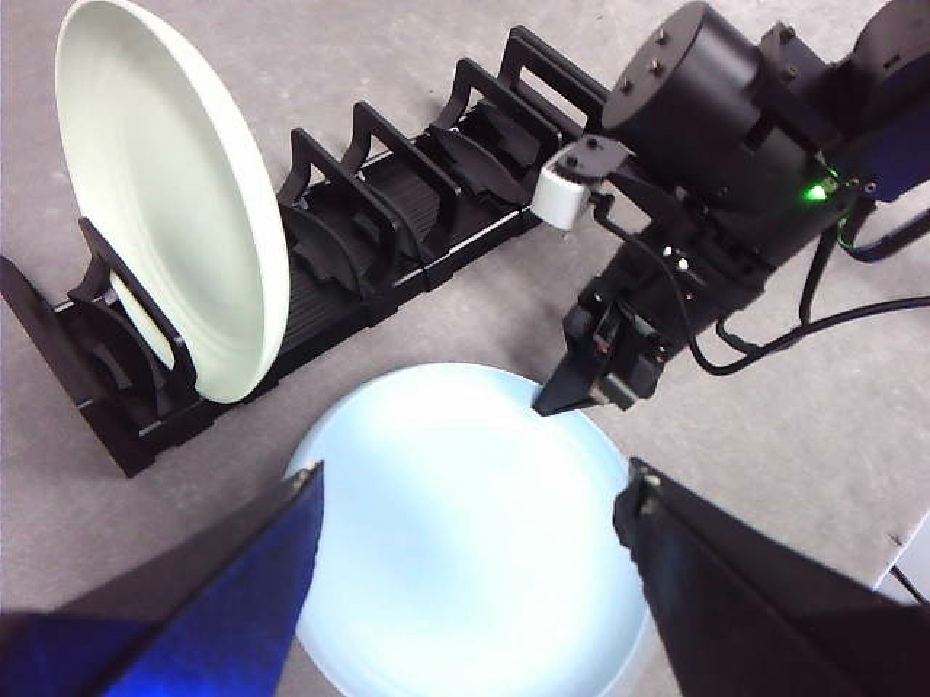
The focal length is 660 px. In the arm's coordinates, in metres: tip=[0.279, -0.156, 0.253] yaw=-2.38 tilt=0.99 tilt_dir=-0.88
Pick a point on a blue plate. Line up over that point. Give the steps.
Blue plate: at (472, 530)
Going straight down, the gripper lands at: (428, 686)
Offset right in the image ≈ 0.021 m
Offset up in the image ≈ 0.078 m
Image right, in the arm's axes = (cos(yaw), sin(yaw)) = (cos(-2.38), sin(-2.38)) = (-0.724, -0.690)
Image up, in the arm's axes = (-sin(yaw), cos(yaw)) = (0.690, -0.724)
Move = offset right × image right + offset up × image up = 0.021 × (-0.724, -0.690) + 0.078 × (0.690, -0.724) = (0.039, -0.071) m
Goal = tip + move = (0.279, -0.156) + (0.039, -0.071) = (0.318, -0.227) m
Length of the move = √(0.039² + (-0.071)²) = 0.081 m
Lined up to begin with (within 0.02 m)? 0.081 ≥ 0.02, so no
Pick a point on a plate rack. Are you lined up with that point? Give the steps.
Plate rack: at (394, 218)
Going straight down, the gripper lands at: (428, 686)
Offset right in the image ≈ -0.034 m
Offset up in the image ≈ 0.238 m
Image right, in the arm's axes = (cos(yaw), sin(yaw)) = (cos(-2.38), sin(-2.38)) = (-0.724, -0.690)
Image up, in the arm's axes = (-sin(yaw), cos(yaw)) = (0.690, -0.724)
Move = offset right × image right + offset up × image up = -0.034 × (-0.724, -0.690) + 0.238 × (0.690, -0.724) = (0.189, -0.149) m
Goal = tip + move = (0.279, -0.156) + (0.189, -0.149) = (0.468, -0.305) m
Length of the move = √(0.189² + (-0.149)²) = 0.241 m
Lined up (within 0.02 m)? 0.241 ≥ 0.02, so no
